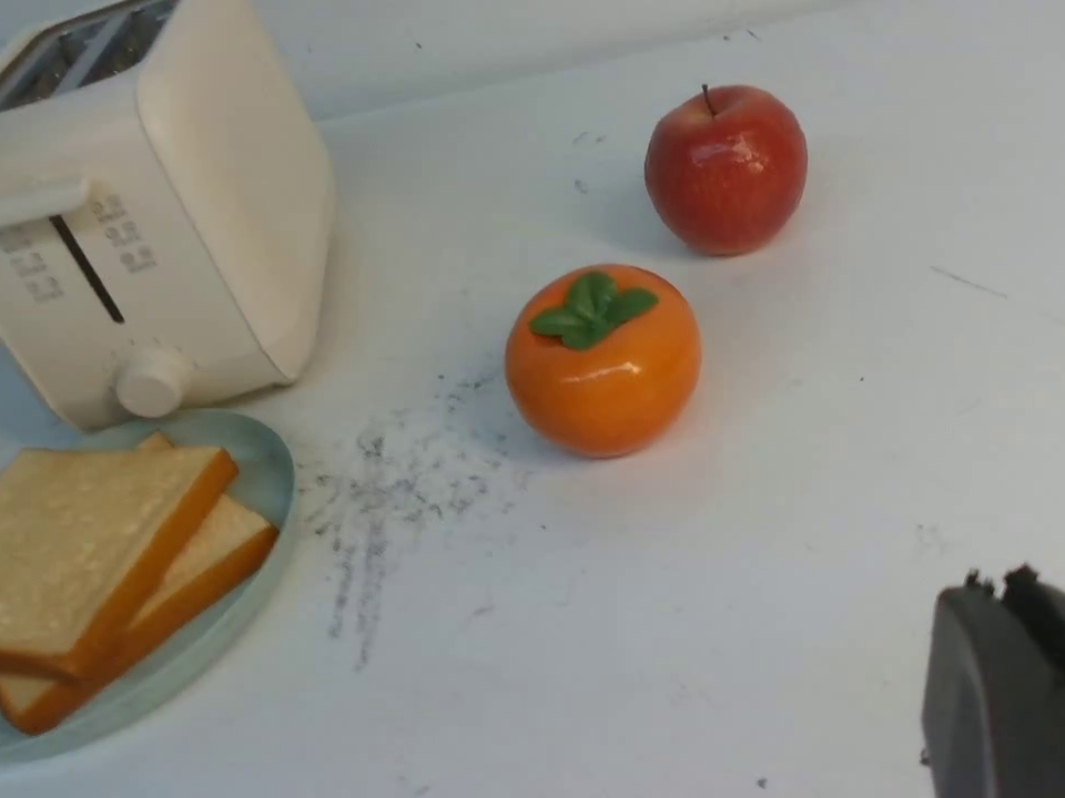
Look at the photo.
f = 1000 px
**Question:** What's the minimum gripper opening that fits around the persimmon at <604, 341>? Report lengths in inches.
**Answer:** 3.2

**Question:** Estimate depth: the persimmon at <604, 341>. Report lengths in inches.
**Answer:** 15.5

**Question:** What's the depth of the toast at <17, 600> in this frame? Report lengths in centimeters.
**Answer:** 39.1

